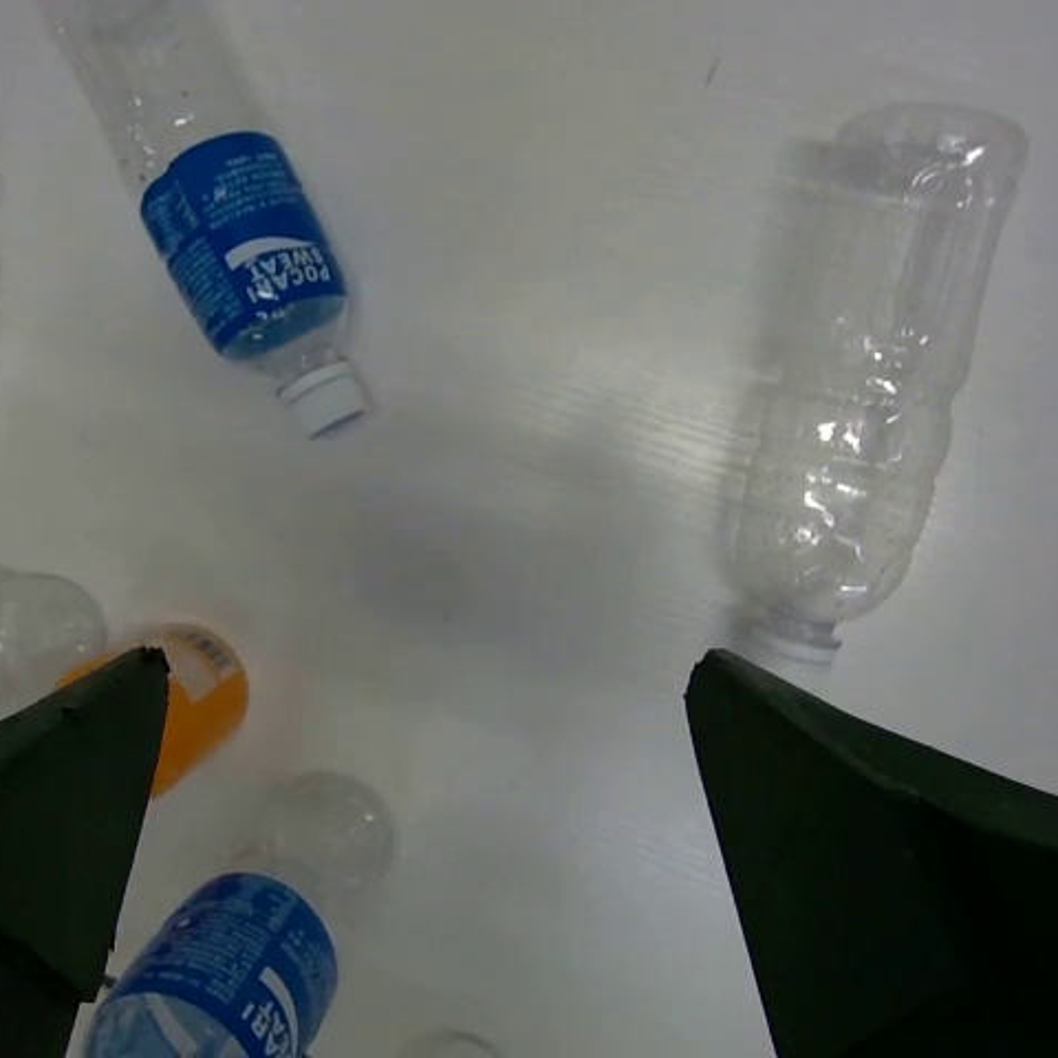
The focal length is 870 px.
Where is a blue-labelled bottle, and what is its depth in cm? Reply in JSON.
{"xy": [228, 970], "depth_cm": 26.2}
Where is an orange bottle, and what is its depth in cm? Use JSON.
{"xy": [197, 695], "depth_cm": 36.0}
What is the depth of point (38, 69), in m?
0.390
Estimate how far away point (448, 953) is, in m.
0.405
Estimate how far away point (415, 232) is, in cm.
36.9
